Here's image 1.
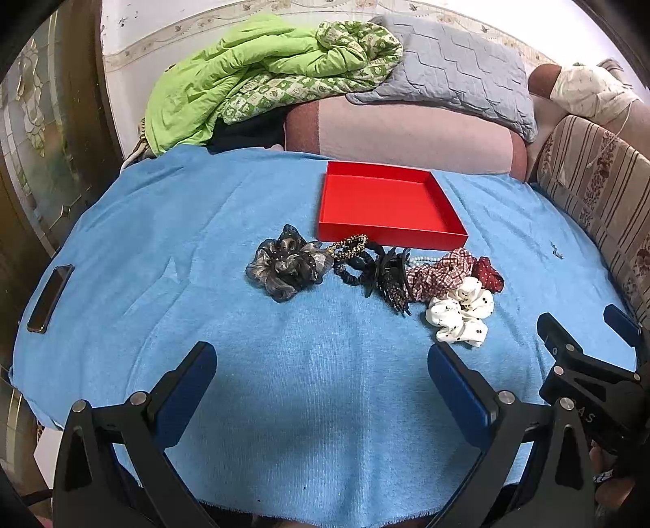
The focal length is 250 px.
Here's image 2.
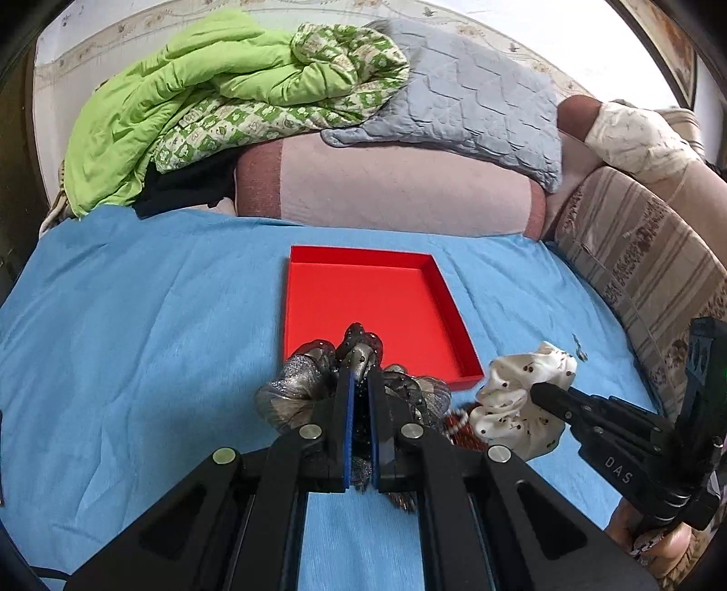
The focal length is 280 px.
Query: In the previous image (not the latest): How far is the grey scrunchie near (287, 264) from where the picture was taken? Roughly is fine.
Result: I'd say 11 inches.
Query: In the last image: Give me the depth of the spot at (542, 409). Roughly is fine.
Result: That's 6 inches.
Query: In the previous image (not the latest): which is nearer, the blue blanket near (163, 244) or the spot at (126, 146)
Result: The blue blanket near (163, 244) is nearer.
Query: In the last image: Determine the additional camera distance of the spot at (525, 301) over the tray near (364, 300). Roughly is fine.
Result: Around 3 inches deeper.
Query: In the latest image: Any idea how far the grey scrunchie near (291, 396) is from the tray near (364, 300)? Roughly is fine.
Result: roughly 11 inches
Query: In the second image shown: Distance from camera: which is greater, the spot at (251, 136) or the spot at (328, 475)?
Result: Probably the spot at (251, 136).
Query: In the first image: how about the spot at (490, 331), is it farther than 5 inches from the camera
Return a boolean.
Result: True
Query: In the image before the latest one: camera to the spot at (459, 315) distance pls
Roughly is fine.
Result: Its depth is about 9 inches.
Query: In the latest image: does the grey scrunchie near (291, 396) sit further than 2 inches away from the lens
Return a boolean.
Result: True
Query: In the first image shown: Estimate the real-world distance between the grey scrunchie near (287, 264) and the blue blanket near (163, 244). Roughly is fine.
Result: Looks like 10 inches.
